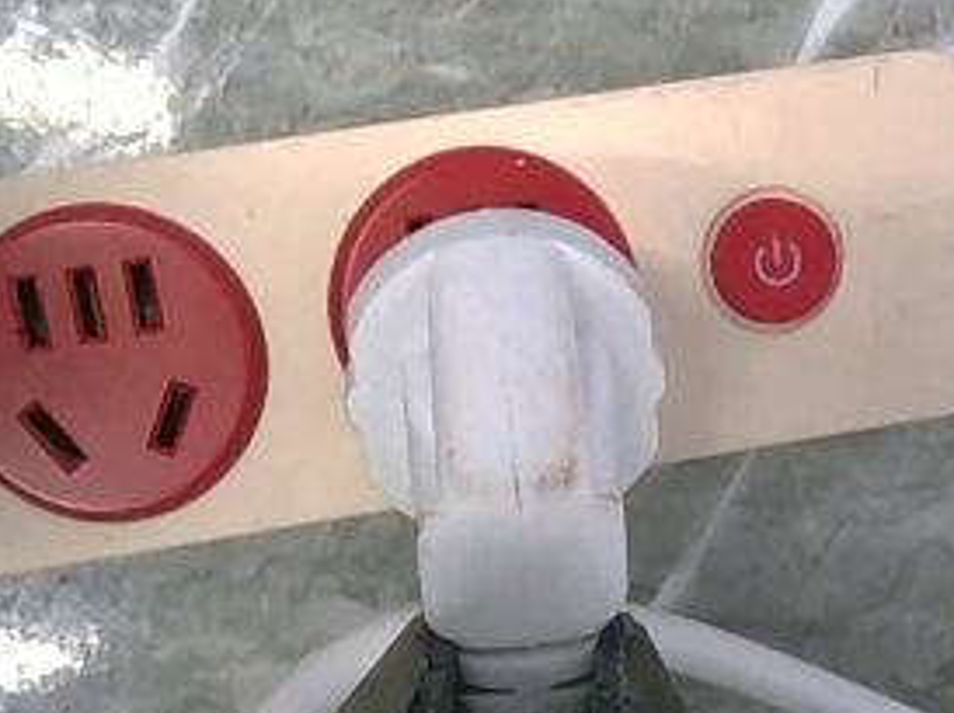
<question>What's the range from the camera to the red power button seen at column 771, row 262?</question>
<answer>~7 inches</answer>
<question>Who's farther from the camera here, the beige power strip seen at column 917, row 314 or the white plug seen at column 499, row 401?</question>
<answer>The beige power strip</answer>
